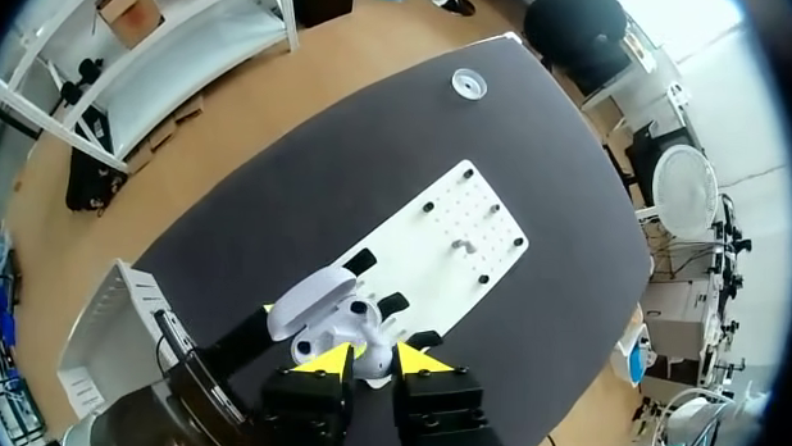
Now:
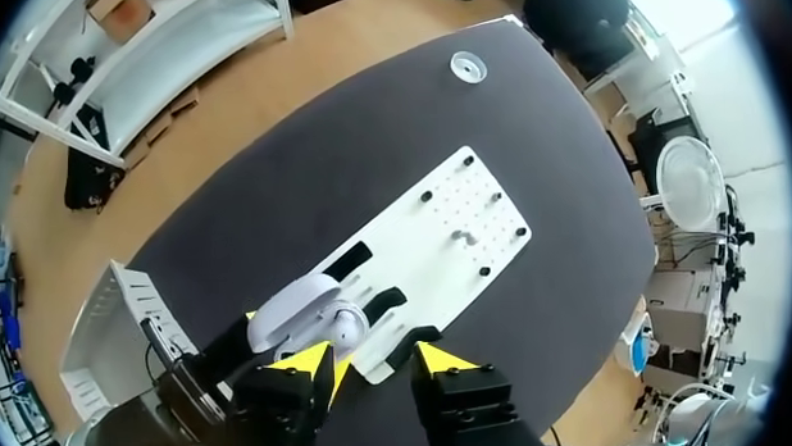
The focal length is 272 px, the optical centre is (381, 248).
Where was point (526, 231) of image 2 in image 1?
[523, 241]
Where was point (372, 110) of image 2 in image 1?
[377, 124]
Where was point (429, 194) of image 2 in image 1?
[431, 205]
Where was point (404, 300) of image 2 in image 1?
[406, 305]
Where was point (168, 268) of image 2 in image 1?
[173, 271]
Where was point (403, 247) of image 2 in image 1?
[405, 256]
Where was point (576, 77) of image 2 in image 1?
[573, 92]
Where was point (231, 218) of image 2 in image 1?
[239, 223]
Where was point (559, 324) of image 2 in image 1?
[556, 332]
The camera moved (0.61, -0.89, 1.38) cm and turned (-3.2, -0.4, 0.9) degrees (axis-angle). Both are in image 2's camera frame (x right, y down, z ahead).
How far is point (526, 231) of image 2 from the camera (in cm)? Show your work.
Match in image 1: (523, 241)
Lens distortion: too large to triangulate
Depth by eye ≈ 33.6 cm
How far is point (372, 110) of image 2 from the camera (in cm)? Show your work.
Match in image 1: (377, 124)
Lens distortion: too large to triangulate
Depth by eye ≈ 32.8 cm
